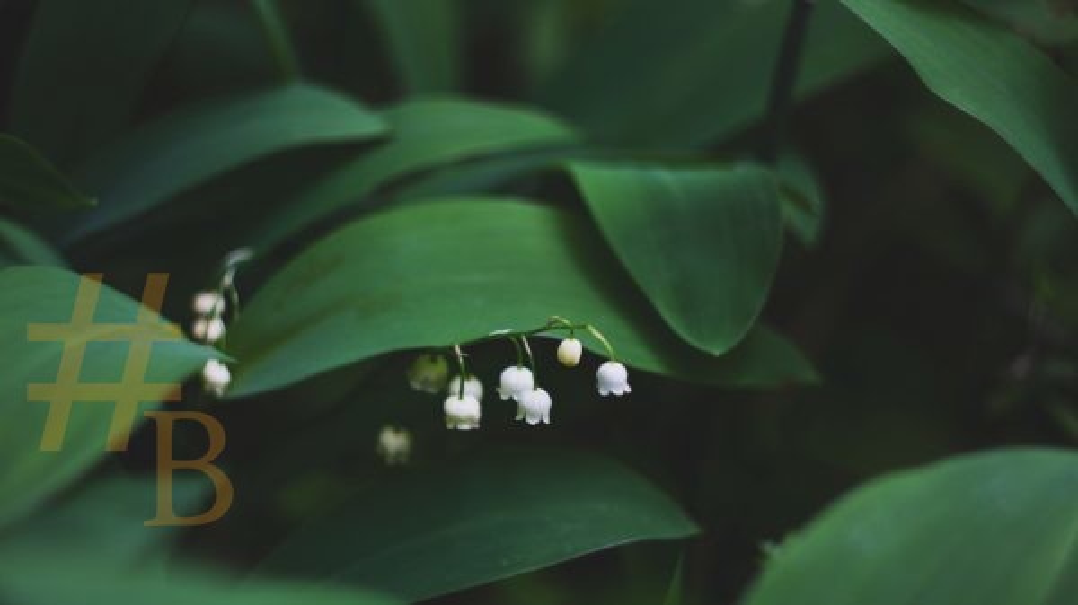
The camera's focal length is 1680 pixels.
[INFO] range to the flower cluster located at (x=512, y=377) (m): 0.415
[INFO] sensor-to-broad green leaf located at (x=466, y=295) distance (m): 0.426
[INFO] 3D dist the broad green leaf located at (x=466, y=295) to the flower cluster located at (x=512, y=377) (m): 0.026
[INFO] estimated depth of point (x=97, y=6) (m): 0.475
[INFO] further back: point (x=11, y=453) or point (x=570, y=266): point (x=570, y=266)
